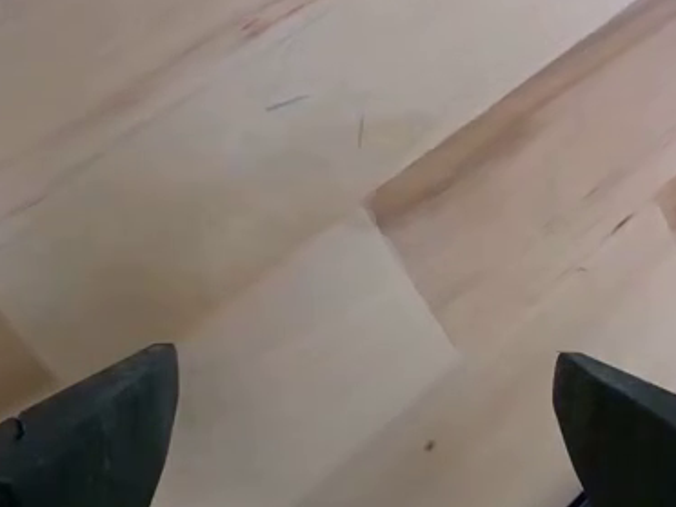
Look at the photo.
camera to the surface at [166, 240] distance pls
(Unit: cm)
Roughly 11.2 centimetres.
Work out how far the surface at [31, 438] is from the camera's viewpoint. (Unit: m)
About 0.067 metres from the camera.
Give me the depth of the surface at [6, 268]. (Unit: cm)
10.2 centimetres, roughly.
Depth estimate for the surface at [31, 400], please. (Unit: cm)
The surface at [31, 400] sits about 10.4 centimetres away.
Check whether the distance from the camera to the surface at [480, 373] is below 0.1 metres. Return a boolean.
False
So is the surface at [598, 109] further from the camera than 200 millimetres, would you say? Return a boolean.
False
